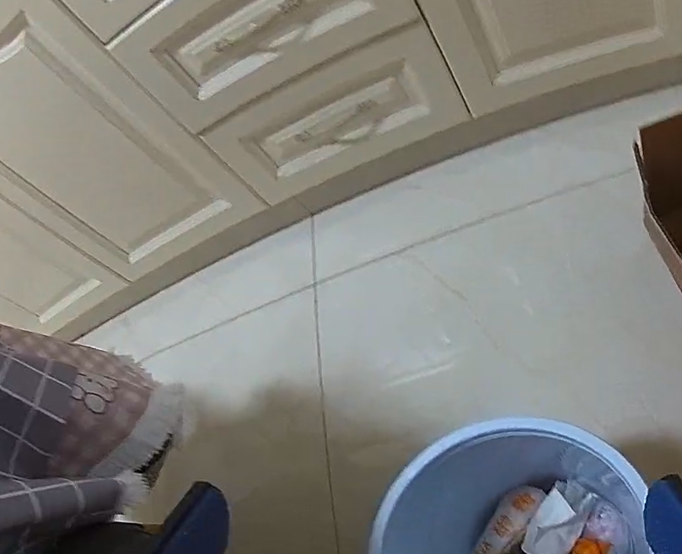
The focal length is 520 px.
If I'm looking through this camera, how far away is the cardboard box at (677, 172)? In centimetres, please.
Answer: 58.2
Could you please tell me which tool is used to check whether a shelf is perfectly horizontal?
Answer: A spirit level
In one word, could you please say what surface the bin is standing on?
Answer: Floor
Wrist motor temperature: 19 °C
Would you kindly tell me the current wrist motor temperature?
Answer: 19 °C
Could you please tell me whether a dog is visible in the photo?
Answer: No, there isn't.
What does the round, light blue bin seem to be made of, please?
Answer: It seems to be made of plastic.
